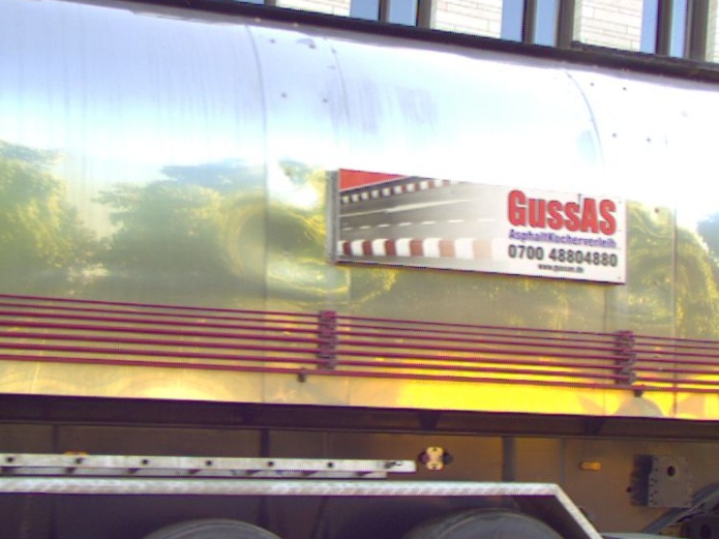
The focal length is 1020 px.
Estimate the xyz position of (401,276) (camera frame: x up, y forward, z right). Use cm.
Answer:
(-3, 478, 18)

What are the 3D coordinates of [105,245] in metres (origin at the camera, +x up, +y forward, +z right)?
(0.10, 4.24, -1.07)

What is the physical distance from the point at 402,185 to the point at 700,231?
1719 mm

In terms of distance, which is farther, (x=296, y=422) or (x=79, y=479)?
(x=296, y=422)

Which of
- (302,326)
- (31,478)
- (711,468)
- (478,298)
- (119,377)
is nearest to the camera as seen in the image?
(31,478)

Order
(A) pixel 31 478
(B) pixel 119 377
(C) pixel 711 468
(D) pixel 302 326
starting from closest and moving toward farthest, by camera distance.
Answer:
(A) pixel 31 478 < (B) pixel 119 377 < (D) pixel 302 326 < (C) pixel 711 468

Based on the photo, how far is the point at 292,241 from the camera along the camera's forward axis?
461 centimetres

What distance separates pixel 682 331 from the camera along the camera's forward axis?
5.32m

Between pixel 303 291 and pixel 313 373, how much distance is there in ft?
1.18

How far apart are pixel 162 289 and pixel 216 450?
0.70m

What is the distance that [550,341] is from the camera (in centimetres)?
499

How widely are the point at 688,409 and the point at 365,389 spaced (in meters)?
1.74

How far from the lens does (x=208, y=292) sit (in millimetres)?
4406

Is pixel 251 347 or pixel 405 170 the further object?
pixel 405 170

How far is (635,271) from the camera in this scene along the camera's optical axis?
5352mm

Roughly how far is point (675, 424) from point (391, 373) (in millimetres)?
2157

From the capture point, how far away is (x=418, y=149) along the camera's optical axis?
4.74 metres

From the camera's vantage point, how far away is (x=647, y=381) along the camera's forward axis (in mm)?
5170

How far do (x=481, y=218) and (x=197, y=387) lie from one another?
154cm

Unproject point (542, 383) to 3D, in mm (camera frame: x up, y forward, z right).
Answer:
(-527, 4978, 866)

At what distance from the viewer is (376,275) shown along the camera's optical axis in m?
4.75

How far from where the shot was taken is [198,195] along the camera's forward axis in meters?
4.44

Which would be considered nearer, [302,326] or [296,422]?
[302,326]
